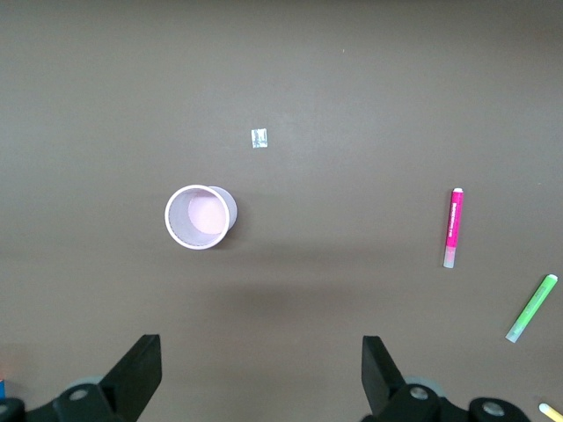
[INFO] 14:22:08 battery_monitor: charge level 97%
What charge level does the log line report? The log line reports a charge level of 97%.
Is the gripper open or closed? The gripper is open.
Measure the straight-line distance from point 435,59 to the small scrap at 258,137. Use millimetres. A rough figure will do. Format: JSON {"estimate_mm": 301}
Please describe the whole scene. A pale cup lies on a plain grey-brown surface, with a small shiny scrap beyond it. Pink and green markers lie to the right, with part of a yellow item at the lower right edge and a bit of something blue at the lower left edge. Two black gripper fingers reach in from the bottom.
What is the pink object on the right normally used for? Writing or drawing
